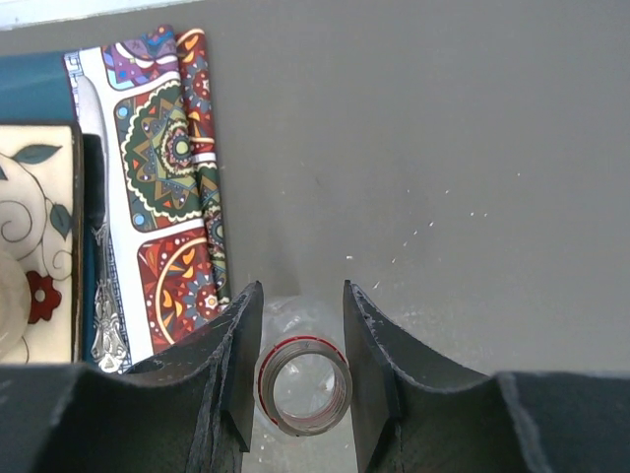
Give the depth of point (557, 319) relative to the camera. Measure in centimetres. Tell me briefly.
Answer: The depth is 28.9 centimetres.
Depth of point (151, 122) from the viewer? Measure in centimetres. Tell me briefly.
Answer: 29.7 centimetres, roughly.
What distance separates point (386, 48) from the camera? Measure in centimetres. Tell me briefly.
Answer: That's 30.9 centimetres.
Between point (386, 48) and point (48, 28), how far is it? Measure in centimetres. Tell me briefly.
Answer: Roughly 27.9 centimetres.
